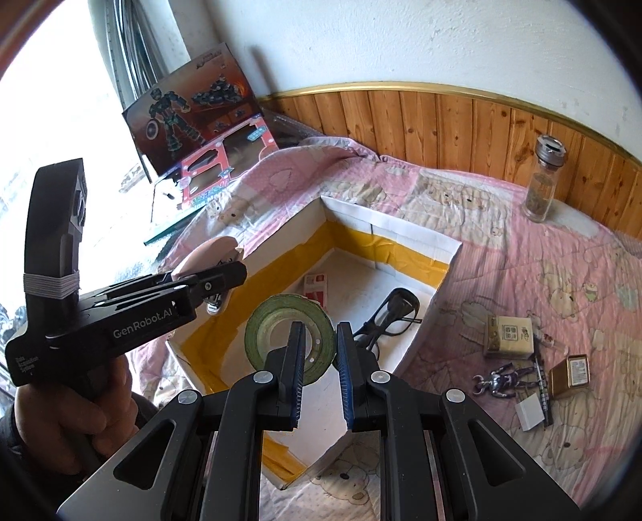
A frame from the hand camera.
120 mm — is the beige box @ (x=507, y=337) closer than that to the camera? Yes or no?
No
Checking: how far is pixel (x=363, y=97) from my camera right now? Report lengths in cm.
I'd say 54.4 cm.
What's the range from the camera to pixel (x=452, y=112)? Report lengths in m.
Roughly 0.429 m.
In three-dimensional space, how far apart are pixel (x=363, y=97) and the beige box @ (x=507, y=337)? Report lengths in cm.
Best guess: 63.6 cm.
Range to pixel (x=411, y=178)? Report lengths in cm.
It's 56.2 cm away.
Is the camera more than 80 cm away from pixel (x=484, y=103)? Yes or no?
No
